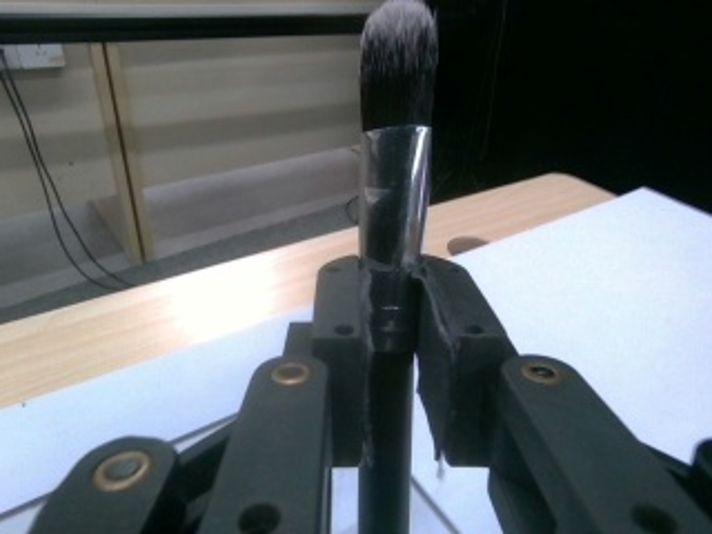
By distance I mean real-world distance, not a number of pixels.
> So how far is the point at (539, 285) from the point at (381, 510)? Answer in a sentence.
The straight-line distance between the point at (539, 285) and the point at (381, 510) is 0.310 m.
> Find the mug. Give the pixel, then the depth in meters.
This photo doesn't show any mug.
> Locate a makeup brush with one point.
(394, 167)
> the point at (290, 61) vs the point at (52, 96), which is further away
Answer in a sentence.
Between the point at (290, 61) and the point at (52, 96), the object deeper in the scene is the point at (290, 61).
